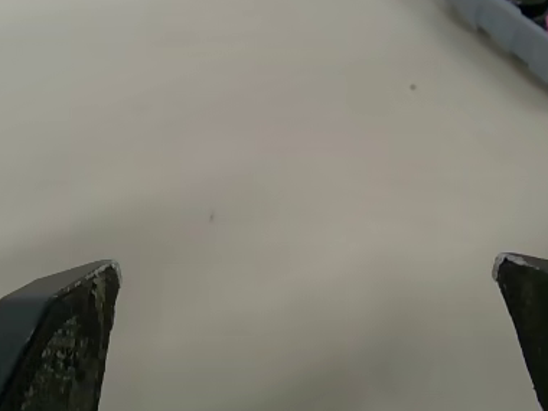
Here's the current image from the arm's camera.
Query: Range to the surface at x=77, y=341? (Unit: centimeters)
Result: About 7.9 cm from the camera.
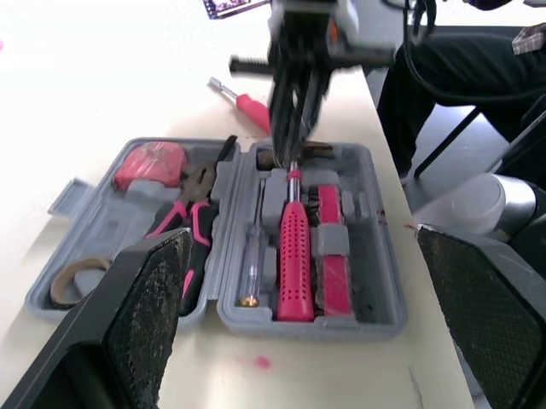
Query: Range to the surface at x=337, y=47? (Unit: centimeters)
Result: About 21.0 cm from the camera.
